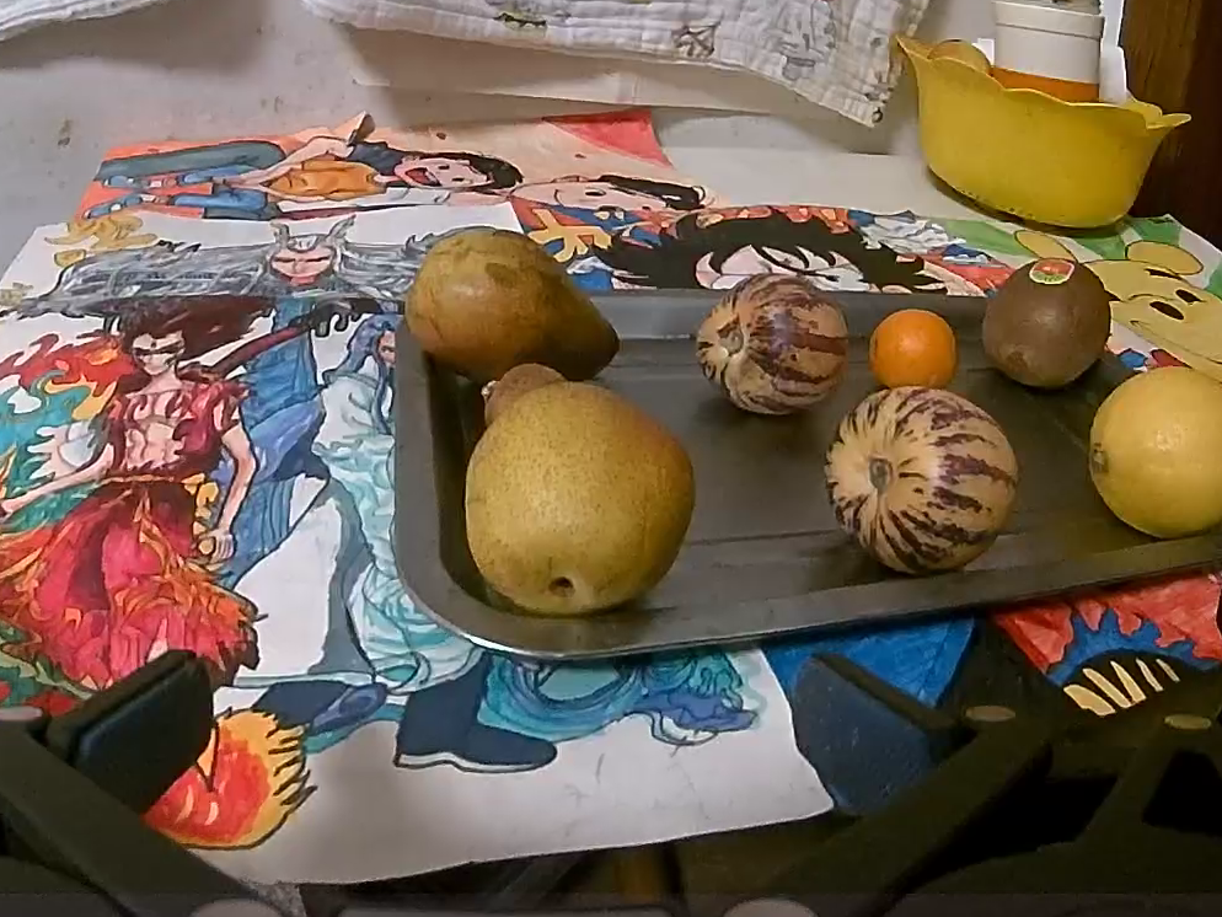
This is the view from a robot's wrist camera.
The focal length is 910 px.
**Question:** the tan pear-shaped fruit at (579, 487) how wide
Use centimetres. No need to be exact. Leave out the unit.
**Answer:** 5

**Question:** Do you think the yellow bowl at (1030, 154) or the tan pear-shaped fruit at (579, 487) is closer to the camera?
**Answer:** tan pear-shaped fruit

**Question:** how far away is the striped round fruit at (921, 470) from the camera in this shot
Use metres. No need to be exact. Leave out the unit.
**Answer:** 0.21

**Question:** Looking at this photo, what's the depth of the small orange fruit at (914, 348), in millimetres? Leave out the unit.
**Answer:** 315

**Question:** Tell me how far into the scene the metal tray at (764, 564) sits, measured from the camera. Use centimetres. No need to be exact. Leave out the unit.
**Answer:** 24

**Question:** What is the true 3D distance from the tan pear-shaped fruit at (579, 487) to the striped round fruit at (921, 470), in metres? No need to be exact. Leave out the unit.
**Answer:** 0.09

